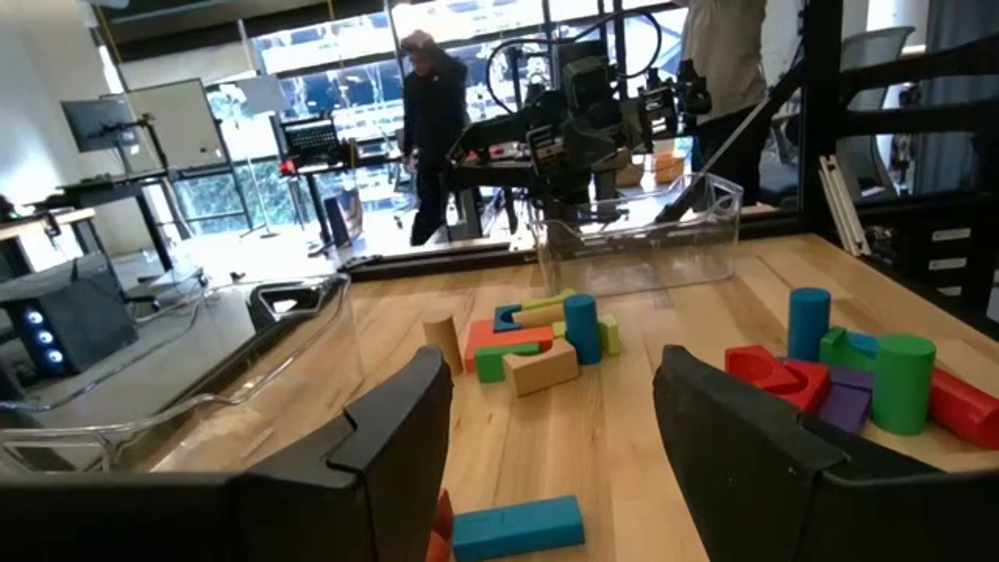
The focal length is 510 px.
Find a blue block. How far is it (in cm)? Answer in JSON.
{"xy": [539, 525], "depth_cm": 27.4}
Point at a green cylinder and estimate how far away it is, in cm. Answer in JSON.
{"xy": [907, 352], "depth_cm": 29.7}
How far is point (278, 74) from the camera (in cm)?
321.9
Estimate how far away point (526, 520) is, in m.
0.279
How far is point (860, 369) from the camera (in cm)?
33.7
